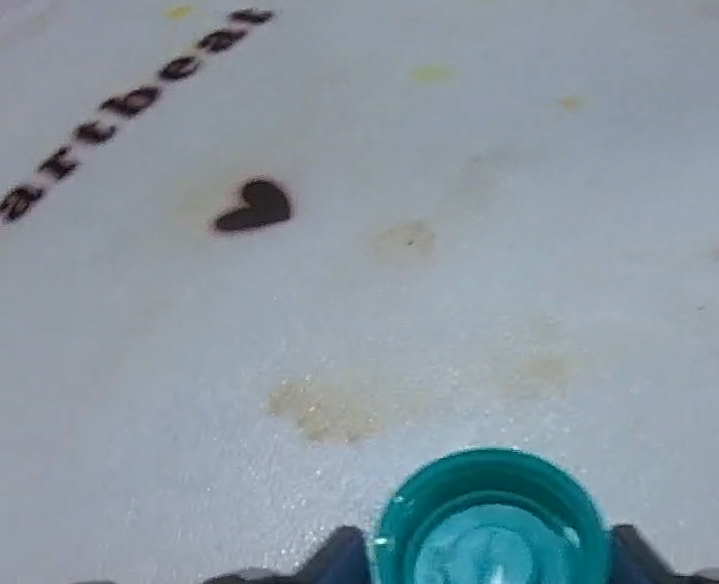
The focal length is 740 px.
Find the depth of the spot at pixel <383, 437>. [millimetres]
Close to 187 mm.
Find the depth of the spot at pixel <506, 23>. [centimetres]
Approximately 31.5 cm.
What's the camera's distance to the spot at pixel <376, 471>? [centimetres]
That's 18.1 cm.
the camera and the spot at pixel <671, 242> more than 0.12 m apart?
Yes.
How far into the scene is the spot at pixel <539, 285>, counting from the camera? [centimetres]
The camera is 21.2 cm from the spot at pixel <539, 285>.
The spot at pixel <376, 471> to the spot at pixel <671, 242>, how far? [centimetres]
They're about 11.6 cm apart.
